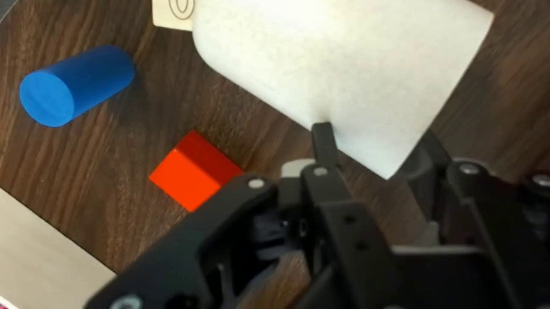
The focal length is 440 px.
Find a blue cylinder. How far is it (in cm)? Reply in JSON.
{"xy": [66, 87], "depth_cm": 21.4}
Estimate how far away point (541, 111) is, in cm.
23.3
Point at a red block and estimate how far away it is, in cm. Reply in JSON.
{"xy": [194, 171], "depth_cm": 25.5}
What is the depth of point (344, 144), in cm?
16.4
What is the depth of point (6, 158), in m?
0.316
